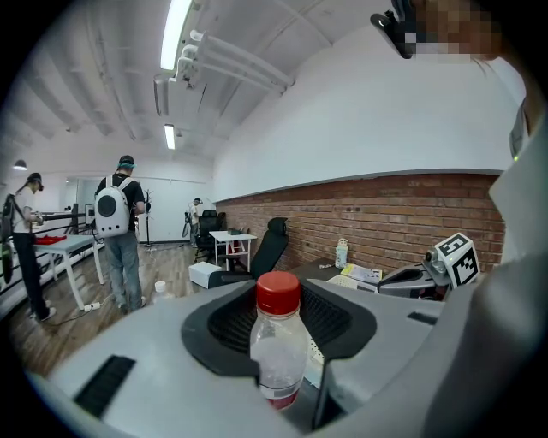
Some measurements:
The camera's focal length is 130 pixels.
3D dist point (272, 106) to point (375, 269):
2.27 m
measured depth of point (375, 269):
0.75 m
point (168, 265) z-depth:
2.14 m
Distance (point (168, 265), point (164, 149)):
3.79 m
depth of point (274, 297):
0.08 m
